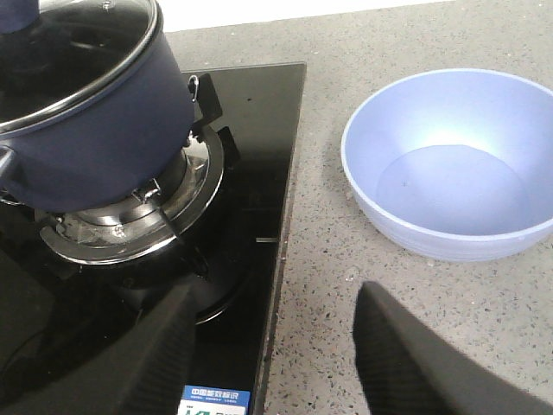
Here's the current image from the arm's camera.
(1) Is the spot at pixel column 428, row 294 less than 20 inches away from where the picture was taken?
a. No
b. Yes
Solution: b
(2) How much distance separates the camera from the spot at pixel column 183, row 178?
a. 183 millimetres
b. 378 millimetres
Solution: b
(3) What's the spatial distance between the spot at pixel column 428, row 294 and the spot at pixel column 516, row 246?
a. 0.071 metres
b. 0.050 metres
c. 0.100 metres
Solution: a
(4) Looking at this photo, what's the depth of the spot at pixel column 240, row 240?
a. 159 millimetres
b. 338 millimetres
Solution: b
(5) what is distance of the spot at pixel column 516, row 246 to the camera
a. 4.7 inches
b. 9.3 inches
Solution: b
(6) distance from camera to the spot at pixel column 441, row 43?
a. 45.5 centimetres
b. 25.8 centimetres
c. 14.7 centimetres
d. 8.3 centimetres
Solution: a
